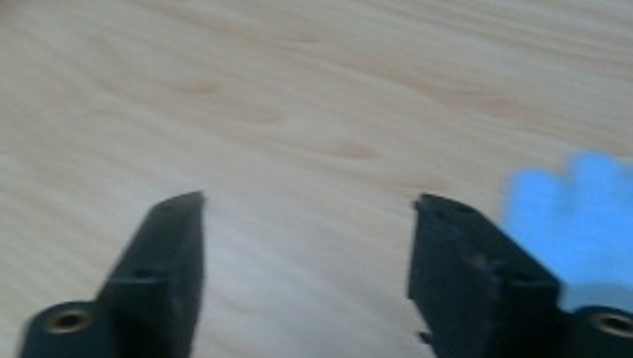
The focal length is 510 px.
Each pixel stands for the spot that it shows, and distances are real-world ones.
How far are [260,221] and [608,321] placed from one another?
0.16 m

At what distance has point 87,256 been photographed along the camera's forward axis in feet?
0.67

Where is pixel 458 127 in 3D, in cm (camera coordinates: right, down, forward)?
(6.6, -2.4, 25.1)

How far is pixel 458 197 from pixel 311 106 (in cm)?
8.6

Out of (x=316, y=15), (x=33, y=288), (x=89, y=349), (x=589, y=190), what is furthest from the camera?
(x=316, y=15)

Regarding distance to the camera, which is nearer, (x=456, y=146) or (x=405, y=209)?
(x=405, y=209)

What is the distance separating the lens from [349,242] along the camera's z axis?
20.9cm

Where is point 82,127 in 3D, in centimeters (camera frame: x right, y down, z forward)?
(-12.1, -2.7, 25.3)

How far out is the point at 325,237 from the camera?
0.688 feet

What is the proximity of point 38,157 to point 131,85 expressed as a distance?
0.213 feet

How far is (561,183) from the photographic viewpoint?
22.2cm

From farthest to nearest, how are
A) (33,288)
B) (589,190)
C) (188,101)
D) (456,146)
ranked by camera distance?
(188,101) → (456,146) → (589,190) → (33,288)

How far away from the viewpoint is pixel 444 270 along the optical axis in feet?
0.29

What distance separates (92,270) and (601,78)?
0.26 metres

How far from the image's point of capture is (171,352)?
0.07 metres

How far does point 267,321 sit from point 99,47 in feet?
0.68

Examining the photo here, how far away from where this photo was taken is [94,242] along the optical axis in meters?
0.21

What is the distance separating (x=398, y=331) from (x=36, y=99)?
225 mm

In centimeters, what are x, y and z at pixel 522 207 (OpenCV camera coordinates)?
(8.1, 1.2, 21.3)

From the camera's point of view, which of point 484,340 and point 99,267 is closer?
point 484,340

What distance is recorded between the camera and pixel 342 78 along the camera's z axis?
0.28m

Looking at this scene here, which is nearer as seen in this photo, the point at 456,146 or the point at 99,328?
the point at 99,328

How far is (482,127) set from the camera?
0.25 metres
